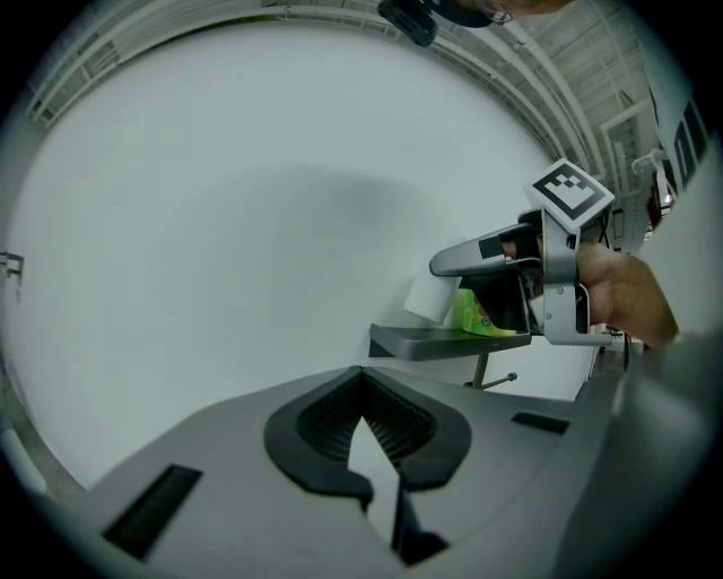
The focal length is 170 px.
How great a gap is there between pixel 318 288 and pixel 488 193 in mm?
454

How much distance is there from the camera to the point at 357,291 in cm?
23.6

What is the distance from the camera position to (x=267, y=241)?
0.672 feet

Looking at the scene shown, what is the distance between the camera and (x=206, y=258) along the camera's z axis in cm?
18.1

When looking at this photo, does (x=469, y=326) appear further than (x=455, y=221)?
No

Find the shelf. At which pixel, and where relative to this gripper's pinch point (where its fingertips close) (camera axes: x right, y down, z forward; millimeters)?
[441, 339], offset (73, -1, 48)

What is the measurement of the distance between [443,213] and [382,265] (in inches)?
6.51

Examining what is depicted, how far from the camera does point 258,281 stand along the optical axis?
7.87 inches

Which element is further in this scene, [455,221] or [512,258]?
[455,221]

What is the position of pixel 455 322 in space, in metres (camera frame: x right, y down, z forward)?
(0.171, 0.063, 0.280)

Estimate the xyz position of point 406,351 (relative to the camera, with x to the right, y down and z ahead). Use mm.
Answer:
(43, 60, 153)

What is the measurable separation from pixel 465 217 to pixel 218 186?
43.9 cm

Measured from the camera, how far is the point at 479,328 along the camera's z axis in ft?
0.752

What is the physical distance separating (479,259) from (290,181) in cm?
26.0

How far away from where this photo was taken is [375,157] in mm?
252

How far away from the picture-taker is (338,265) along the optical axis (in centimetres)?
22.9

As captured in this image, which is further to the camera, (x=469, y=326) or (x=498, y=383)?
(x=498, y=383)

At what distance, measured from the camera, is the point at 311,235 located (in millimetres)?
221
